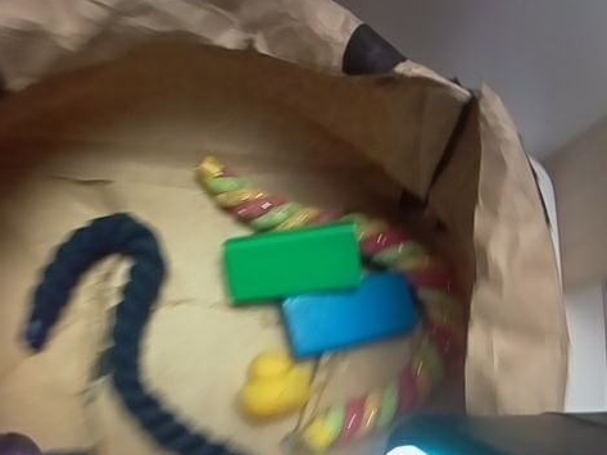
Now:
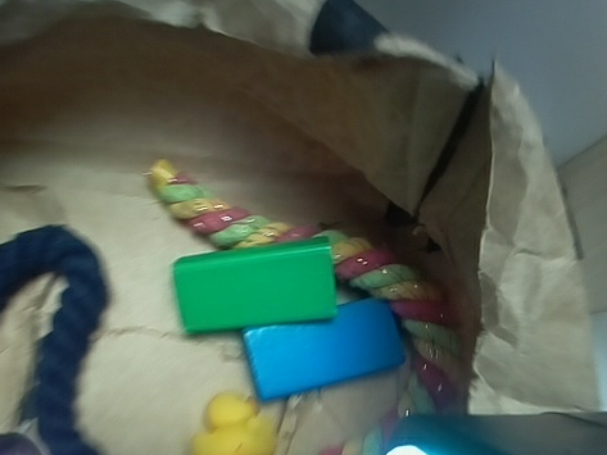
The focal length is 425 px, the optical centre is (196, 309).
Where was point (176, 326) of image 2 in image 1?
[223, 297]
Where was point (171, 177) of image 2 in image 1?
[218, 171]
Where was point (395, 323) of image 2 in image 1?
[409, 292]
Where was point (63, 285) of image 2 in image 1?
[130, 263]
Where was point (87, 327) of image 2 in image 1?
[150, 298]
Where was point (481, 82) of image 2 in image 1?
[473, 96]
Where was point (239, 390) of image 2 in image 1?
[278, 349]
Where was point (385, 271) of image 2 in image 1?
[401, 248]
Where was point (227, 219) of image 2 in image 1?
[266, 206]
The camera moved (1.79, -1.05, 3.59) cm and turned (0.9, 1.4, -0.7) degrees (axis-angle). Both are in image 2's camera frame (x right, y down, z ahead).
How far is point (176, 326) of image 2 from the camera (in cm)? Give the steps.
Same point in image 1: (223, 297)
Lens distortion: small
Corrected for the turn = (223, 297) rotated by (-0.9, -1.4, 0.7) degrees = (213, 304)
Disparity in x = 213 - 176 = 37 px
Pixels from centre = 213 - 196 = 17 px
Depth = (focal length · move right - pixels from centre · move ahead) / disparity = (425 · 1.79 - 17 · 3.59) / 37 = (760.75 - 61.03) / 37 = 699.72 / 37 = 18.9 cm
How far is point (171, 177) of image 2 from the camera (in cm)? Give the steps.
Same point in image 1: (218, 171)
Lens distortion: small
Corrected for the turn = (218, 171) rotated by (-0.9, -1.4, 0.7) degrees = (209, 179)
Disparity in x = 209 - 171 = 38 px
Pixels from centre = 209 - 196 = 13 px
Depth = (focal length · move right - pixels from centre · move ahead) / disparity = (425 · 1.79 - 13 · 3.59) / 38 = (760.75 - 46.67) / 38 = 714.08 / 38 = 18.8 cm
